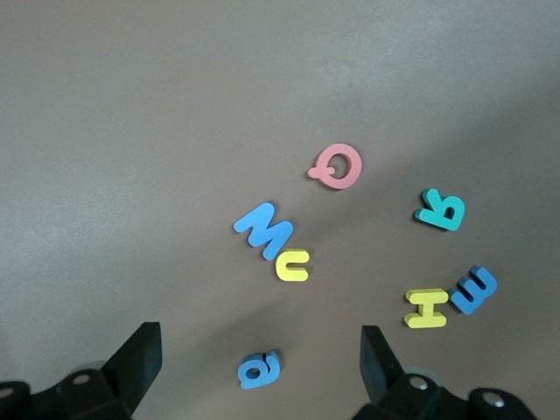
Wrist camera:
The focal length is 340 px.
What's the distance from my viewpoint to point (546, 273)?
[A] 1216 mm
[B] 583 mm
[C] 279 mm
C
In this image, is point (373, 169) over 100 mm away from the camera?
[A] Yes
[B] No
A
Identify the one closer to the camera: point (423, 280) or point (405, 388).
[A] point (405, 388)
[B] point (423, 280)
A
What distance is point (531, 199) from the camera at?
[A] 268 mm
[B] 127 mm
A
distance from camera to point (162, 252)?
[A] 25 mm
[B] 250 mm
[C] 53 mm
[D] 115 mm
B
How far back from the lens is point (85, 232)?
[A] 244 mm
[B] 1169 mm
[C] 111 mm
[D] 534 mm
A
